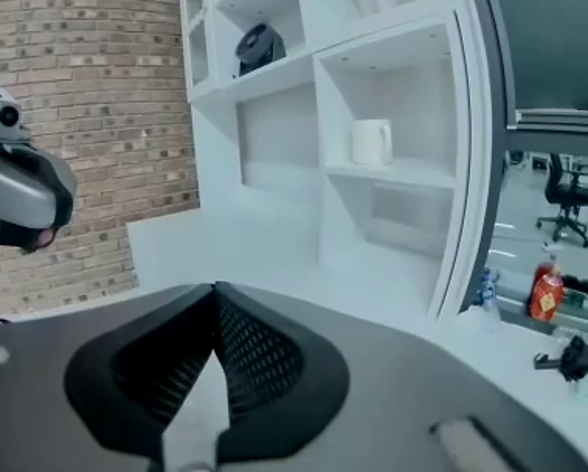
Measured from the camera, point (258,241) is 763 mm away.
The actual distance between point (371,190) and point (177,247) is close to 618 mm.
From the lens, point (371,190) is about 685 mm away.
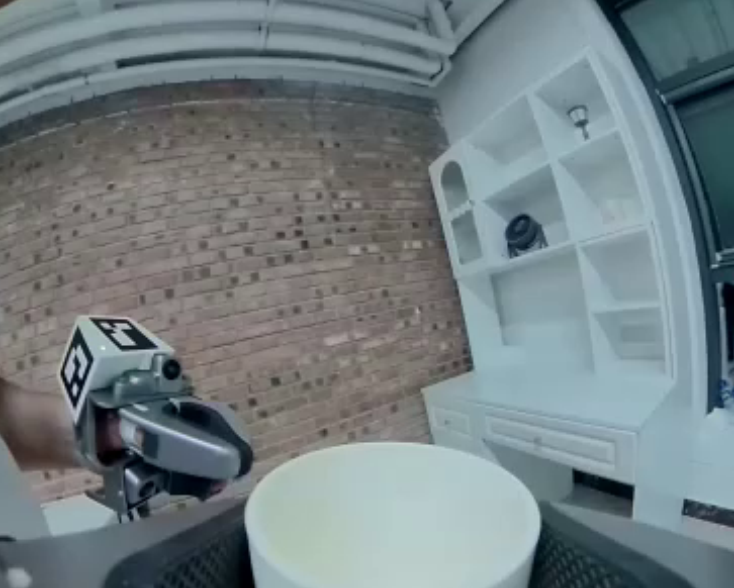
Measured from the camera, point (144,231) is 1222 mm away.
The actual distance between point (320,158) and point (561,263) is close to 1317 mm.
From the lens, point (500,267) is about 1371 mm away.
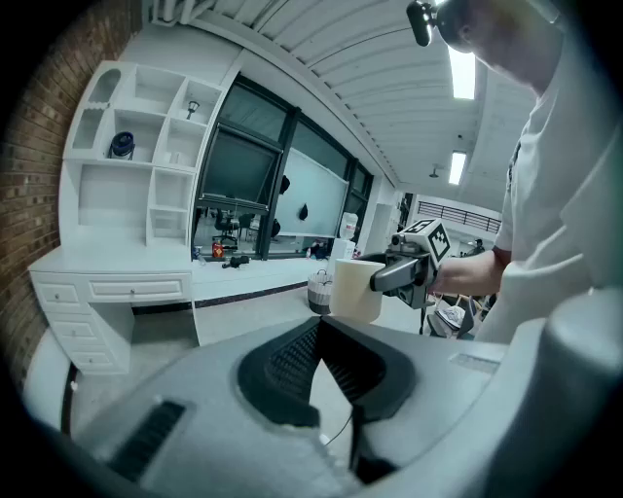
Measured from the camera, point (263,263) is 1950 mm away.
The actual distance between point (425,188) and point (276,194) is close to 4327 mm.
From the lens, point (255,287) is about 1666 mm away.
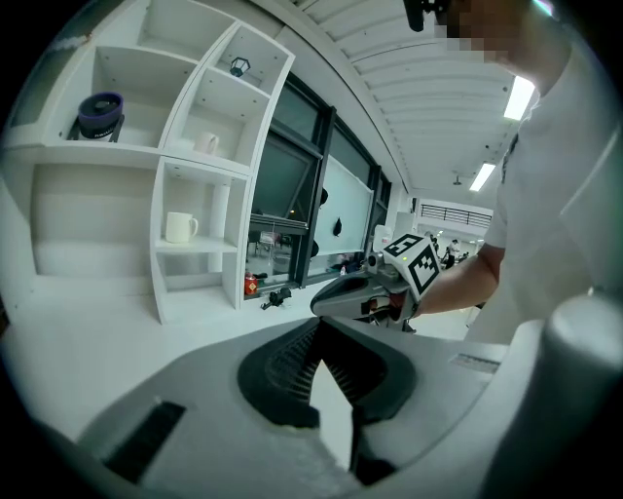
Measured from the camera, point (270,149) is 1132 mm away.
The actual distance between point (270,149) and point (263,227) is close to 706 mm.
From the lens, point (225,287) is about 603 mm away.
